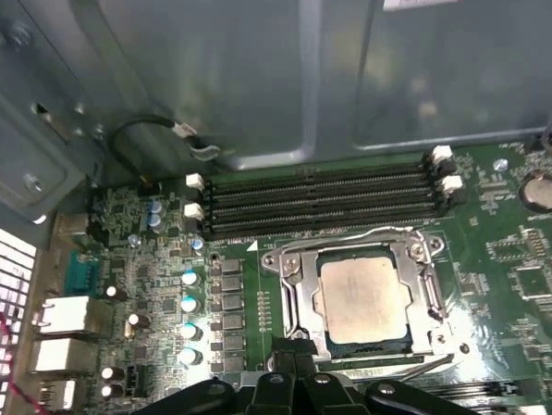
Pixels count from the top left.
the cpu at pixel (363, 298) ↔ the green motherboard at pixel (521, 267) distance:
9.0 cm.
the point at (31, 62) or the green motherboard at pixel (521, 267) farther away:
The green motherboard at pixel (521, 267).
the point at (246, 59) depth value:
16.9 cm.
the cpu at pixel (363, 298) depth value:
19.1 cm.
